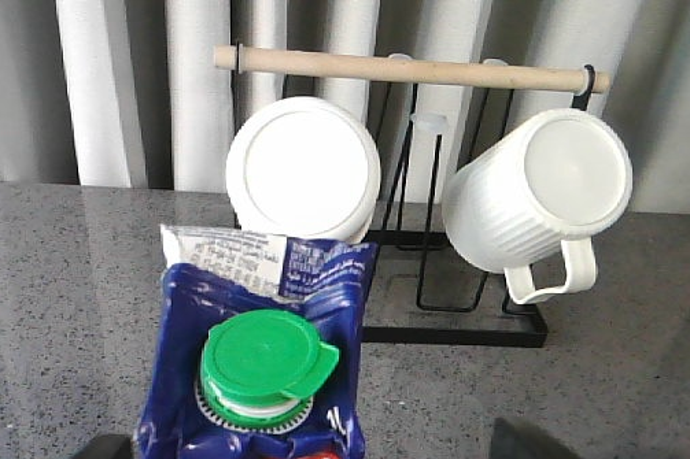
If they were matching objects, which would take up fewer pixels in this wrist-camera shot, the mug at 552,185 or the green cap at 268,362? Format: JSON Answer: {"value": "the mug"}
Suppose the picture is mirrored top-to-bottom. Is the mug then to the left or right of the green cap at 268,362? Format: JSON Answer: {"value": "right"}
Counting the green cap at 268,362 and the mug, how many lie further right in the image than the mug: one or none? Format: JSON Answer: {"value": "none"}
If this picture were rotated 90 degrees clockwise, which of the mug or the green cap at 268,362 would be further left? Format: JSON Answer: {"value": "the green cap"}
